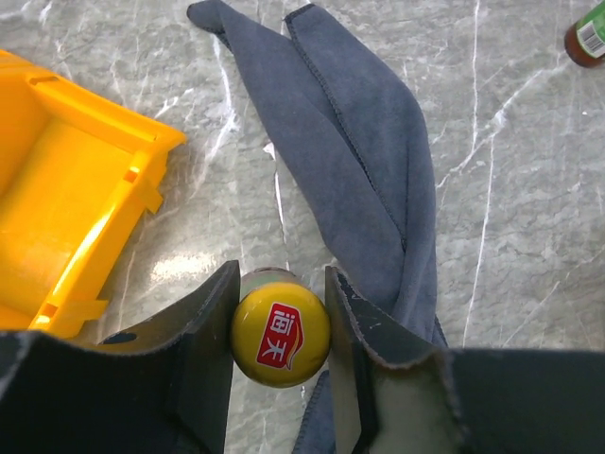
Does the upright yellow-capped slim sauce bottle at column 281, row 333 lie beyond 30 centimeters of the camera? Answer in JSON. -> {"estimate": false}
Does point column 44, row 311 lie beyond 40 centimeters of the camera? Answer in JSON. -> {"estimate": false}
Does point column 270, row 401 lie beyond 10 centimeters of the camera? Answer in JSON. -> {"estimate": true}
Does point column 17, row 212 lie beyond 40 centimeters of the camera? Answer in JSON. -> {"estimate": false}
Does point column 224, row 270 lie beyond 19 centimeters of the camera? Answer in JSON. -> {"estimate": false}
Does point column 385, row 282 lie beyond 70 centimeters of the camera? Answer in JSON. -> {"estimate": false}
